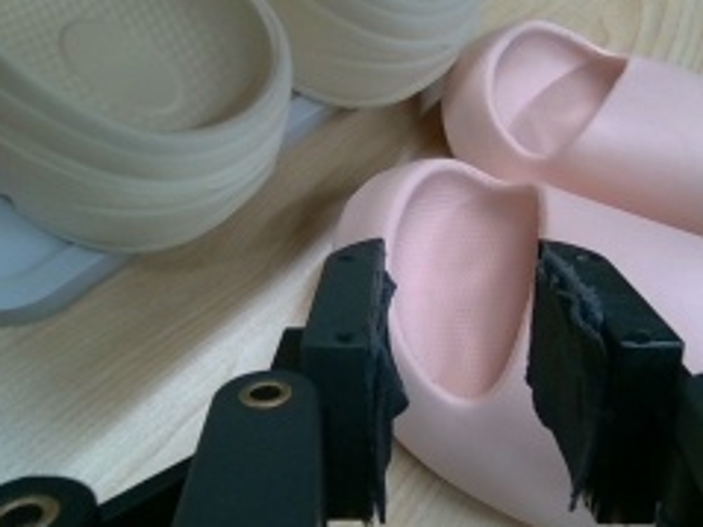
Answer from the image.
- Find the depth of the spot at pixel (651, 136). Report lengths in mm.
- about 227mm
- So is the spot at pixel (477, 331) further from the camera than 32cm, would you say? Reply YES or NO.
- NO
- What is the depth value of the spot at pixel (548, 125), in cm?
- about 25.4cm
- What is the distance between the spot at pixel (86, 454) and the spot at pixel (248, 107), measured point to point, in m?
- about 0.107m
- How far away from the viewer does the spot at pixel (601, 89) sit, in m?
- about 0.258m
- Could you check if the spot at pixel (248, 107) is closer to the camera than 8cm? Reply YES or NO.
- NO
